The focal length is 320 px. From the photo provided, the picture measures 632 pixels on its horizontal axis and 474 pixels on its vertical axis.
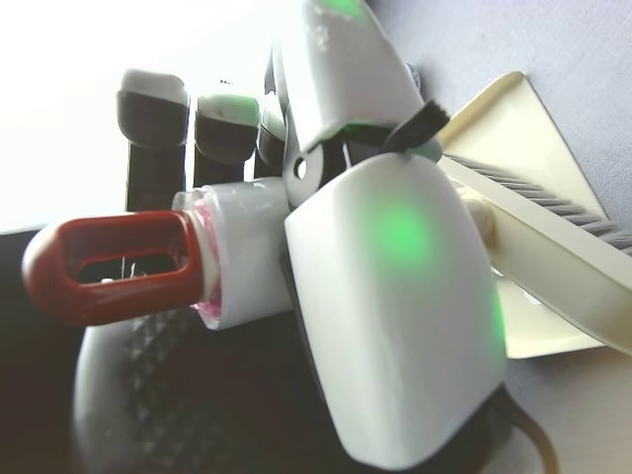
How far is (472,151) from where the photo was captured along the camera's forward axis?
0.24 metres

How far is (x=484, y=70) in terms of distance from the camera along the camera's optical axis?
0.21 m

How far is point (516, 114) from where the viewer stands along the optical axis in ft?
0.66

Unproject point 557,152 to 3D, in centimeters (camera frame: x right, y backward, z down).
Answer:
(14.6, -18.4, -6.2)

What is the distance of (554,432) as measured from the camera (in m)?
0.23

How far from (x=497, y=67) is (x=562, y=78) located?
46mm

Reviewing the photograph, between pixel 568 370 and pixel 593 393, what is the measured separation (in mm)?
19

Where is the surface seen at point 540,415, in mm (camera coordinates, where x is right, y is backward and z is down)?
(176, -237, 127)

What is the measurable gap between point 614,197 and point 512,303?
0.10 m

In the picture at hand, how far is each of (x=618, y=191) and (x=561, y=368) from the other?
129 millimetres

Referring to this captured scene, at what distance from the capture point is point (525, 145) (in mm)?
201

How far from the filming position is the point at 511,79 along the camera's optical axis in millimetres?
199

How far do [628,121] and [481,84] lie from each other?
97mm

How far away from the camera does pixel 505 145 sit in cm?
21.4

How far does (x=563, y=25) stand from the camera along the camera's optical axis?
170 millimetres

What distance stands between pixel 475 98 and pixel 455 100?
23 mm

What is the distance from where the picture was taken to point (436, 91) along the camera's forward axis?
0.834ft

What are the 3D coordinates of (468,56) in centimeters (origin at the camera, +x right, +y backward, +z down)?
(11.1, -22.4, -14.6)
